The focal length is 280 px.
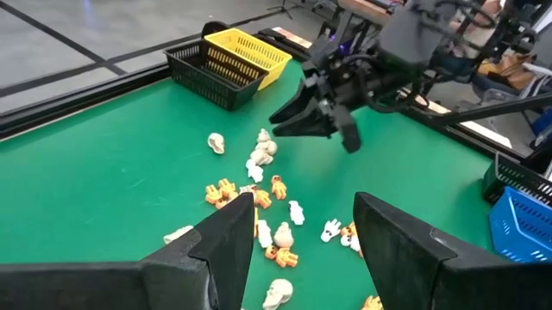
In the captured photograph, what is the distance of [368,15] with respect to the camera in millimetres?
1730

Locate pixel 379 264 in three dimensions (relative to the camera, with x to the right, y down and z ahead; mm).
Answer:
(31, 33, 85)

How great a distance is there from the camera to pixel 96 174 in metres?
0.315

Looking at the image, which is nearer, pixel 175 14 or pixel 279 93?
pixel 279 93

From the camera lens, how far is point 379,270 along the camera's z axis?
8.4 centimetres

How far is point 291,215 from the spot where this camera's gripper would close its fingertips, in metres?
0.240

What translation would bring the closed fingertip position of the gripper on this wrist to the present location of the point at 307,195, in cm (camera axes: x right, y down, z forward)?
(2.9, 3.4, 27.7)

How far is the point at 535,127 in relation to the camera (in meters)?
3.162

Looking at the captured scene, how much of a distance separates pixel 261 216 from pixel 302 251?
6.3 centimetres

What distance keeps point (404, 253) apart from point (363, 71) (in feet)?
1.078

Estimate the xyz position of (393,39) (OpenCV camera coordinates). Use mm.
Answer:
(132, -136, 320)

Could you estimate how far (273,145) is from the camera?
42.6cm

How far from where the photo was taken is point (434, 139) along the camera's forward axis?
625 millimetres

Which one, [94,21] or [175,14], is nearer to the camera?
[94,21]

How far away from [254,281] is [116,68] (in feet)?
6.332

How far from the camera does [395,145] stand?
55.9 centimetres

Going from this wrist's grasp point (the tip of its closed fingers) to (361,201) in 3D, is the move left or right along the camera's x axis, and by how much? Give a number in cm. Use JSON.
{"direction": "right", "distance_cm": 1.9}

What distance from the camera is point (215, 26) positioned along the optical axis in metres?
0.629

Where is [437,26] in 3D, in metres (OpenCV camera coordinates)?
(0.174, -0.144, 0.303)

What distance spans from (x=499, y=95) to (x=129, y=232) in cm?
311.0

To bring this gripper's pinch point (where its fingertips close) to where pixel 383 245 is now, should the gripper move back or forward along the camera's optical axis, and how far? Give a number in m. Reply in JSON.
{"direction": "back", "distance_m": 0.028}

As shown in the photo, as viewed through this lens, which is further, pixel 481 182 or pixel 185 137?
pixel 481 182

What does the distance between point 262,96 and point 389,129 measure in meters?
0.280

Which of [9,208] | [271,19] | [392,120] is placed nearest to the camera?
[9,208]

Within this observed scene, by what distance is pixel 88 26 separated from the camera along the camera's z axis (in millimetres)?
2034

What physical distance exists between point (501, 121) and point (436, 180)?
3.465 meters

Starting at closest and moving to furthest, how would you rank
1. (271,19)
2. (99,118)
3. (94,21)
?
(99,118) < (94,21) < (271,19)
